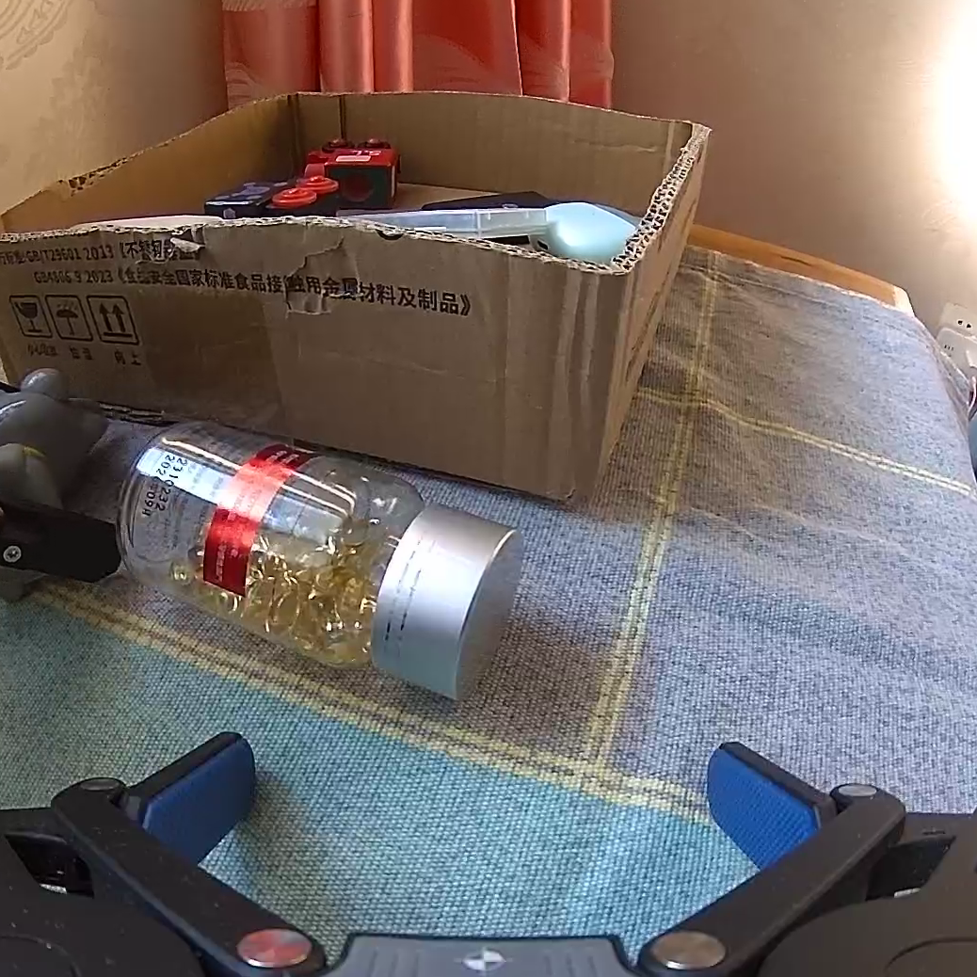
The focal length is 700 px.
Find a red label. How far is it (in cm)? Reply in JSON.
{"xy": [263, 475], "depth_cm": 14.9}
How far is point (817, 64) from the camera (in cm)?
68.3
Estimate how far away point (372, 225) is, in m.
0.15
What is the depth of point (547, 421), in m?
0.18
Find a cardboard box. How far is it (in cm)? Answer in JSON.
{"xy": [477, 360], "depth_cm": 17.1}
